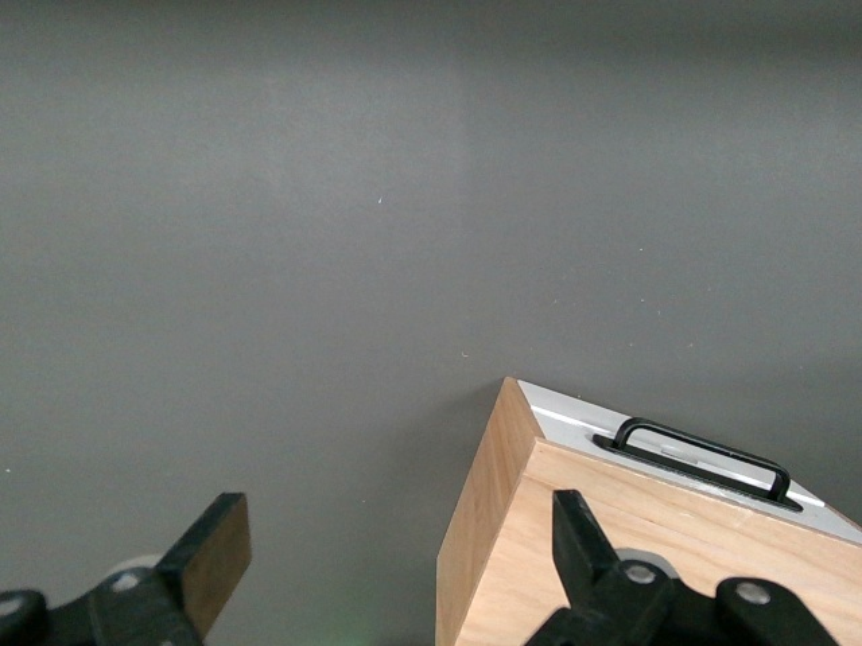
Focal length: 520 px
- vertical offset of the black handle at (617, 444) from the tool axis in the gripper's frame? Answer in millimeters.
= down: 69
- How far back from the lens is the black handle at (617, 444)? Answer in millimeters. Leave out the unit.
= 470
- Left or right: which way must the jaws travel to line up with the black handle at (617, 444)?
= right
